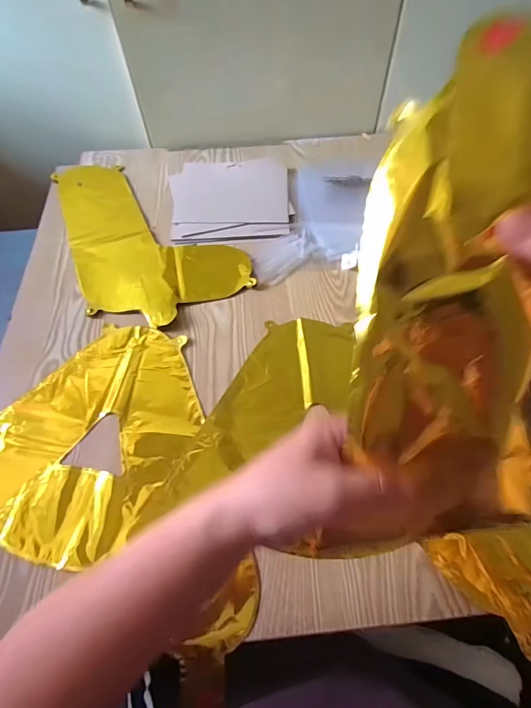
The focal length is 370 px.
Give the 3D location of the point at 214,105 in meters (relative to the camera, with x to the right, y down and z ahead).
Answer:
(-0.098, -0.475, 0.704)

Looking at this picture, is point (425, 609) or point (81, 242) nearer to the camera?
point (425, 609)

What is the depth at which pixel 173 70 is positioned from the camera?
0.646 metres

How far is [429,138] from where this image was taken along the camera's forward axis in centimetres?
20.6

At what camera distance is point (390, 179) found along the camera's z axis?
0.716 ft

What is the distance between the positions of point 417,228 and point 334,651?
18.56 inches

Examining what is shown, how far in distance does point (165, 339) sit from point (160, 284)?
4.04 inches

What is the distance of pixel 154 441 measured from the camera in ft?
1.409

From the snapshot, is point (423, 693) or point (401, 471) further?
point (423, 693)

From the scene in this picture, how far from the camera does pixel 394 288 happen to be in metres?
0.217

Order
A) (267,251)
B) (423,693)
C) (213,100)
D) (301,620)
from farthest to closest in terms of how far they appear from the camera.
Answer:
(213,100)
(267,251)
(423,693)
(301,620)

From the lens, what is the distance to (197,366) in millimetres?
481

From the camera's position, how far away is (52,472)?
41.0 centimetres

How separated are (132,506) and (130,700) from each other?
277 millimetres

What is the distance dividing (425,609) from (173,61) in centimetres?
85.1

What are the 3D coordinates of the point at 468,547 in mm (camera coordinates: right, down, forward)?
(196, 186, 363)

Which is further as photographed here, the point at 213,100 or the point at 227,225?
the point at 213,100

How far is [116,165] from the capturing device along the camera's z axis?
72.2 cm

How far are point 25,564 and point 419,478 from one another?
14.97 inches

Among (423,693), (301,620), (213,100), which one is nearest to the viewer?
(301,620)

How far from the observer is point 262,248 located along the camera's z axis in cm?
58.5

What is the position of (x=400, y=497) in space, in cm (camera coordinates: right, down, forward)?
(8.2, 8.7, 23.0)

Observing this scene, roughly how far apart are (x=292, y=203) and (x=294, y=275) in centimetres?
16.7
